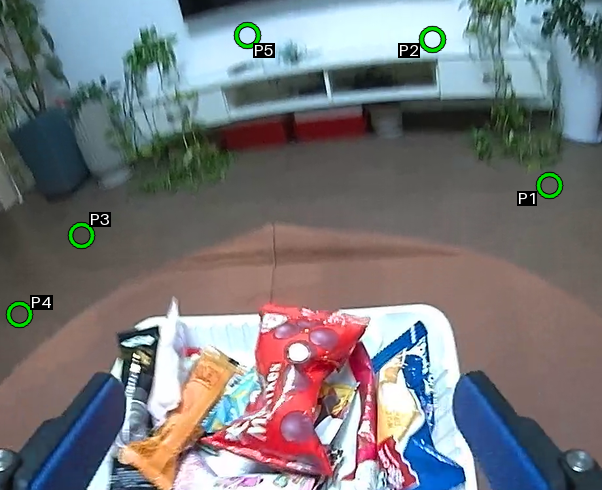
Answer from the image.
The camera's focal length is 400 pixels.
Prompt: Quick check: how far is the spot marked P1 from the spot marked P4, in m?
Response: Going straight from the spot marked P1 to the spot marked P4 covers 2.05 meters.

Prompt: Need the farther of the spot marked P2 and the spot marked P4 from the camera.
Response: Comparing the spot marked P2 with the spot marked P4, the object at greater depth is the spot marked P2.

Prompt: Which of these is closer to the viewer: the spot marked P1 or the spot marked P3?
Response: The nearer to the camera, of the spot marked P1 and the spot marked P3, is the spot marked P1.

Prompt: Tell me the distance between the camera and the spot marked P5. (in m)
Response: From the lens, the spot marked P5 is about 1.78 meters away.

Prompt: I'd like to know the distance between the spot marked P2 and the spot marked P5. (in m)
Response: The distance separating the spot marked P2 and the spot marked P5 is roughly 0.90 meters.

